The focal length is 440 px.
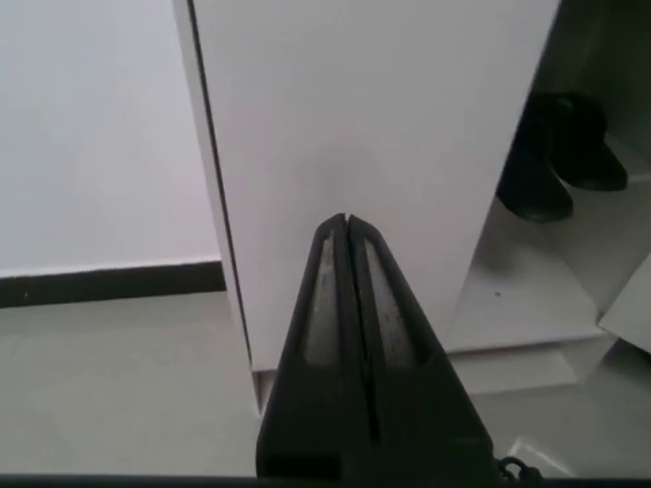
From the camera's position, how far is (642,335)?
0.525 metres

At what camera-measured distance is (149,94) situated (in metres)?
0.528

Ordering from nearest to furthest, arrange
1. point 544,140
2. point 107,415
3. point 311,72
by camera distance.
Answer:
point 311,72 < point 544,140 < point 107,415

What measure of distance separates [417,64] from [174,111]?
1.192 ft

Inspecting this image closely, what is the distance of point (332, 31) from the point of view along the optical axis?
26.1 centimetres

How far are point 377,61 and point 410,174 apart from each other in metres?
0.094

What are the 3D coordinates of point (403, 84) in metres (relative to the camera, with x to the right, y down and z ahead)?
(0.050, -0.104, 0.292)

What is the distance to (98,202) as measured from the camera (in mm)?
620

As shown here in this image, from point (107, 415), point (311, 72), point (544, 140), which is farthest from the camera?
point (107, 415)

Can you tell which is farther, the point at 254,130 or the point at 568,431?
the point at 568,431

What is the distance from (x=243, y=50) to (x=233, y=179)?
90 millimetres

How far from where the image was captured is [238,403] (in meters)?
0.623

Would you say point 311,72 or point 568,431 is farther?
point 568,431

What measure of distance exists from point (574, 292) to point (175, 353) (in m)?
0.581

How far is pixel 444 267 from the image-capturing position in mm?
428

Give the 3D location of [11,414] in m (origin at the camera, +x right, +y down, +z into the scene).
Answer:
(-0.441, 0.239, 0.601)

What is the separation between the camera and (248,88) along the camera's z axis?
0.274m

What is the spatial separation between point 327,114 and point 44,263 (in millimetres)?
596

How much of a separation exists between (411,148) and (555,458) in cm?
49.7

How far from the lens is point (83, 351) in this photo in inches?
26.43

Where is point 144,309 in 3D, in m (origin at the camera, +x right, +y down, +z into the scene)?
(-0.303, 0.110, 0.731)

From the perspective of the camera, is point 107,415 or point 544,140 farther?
point 107,415

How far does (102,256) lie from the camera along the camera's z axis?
0.686 m
